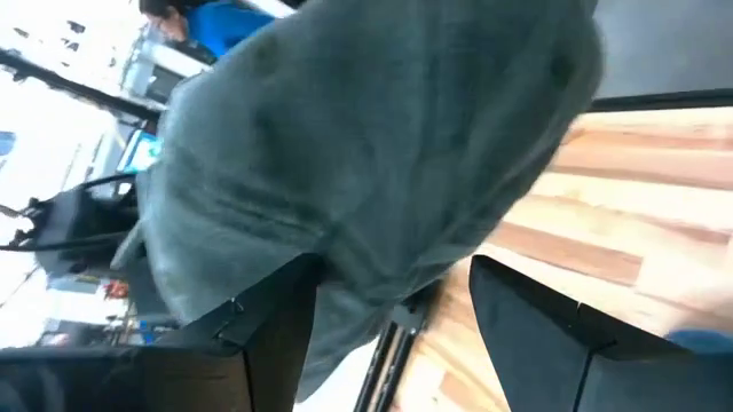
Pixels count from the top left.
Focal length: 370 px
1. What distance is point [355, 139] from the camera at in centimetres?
10.1
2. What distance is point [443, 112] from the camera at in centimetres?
9.8
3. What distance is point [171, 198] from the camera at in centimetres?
10.7
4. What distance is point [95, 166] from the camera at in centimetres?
332.5
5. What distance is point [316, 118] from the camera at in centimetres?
10.0
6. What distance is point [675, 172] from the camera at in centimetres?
42.1
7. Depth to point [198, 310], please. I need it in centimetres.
11.1
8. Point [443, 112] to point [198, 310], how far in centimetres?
9.2
